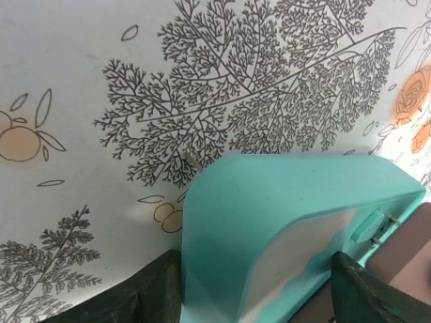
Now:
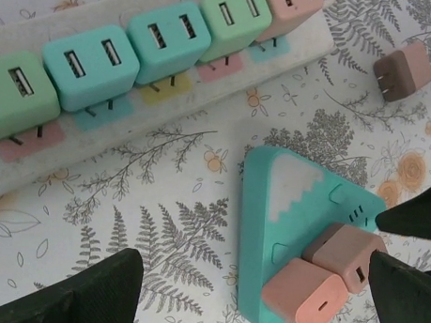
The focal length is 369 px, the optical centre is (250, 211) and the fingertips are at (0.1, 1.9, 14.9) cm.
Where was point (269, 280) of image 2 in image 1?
out of view
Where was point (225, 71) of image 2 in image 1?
out of view
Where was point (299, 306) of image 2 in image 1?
out of view
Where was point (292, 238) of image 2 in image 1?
[276, 319]
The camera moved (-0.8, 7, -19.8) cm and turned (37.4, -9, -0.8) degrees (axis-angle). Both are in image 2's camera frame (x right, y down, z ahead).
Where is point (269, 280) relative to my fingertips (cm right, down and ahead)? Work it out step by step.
In image 1: out of view, so can't triangulate
Depth ≈ 26.0 cm
Right of the camera = (x - centre x) · depth / focal length = (269 - 250) · 26.0 / 369 = 1.3 cm
Down from the camera = (y - centre y) · depth / focal length = (280 - 211) · 26.0 / 369 = 4.9 cm
Offset = (right, down, depth) - fingertips = (1.3, 4.9, 26.0) - (0.1, 1.9, 14.9) = (1.2, 3.0, 11.1) cm
Is that point where the fingertips would close? no
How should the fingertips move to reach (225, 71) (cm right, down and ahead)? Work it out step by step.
In image 1: out of view, so can't triangulate
Depth ≈ 25.0 cm
Right of the camera = (x - centre x) · depth / focal length = (225 - 250) · 25.0 / 369 = -1.7 cm
Down from the camera = (y - centre y) · depth / focal length = (71 - 211) · 25.0 / 369 = -9.5 cm
Offset = (right, down, depth) - fingertips = (-1.7, -9.5, 25.0) - (0.1, 1.9, 14.9) = (-1.8, -11.4, 10.1) cm
Is that point where the fingertips would close? no
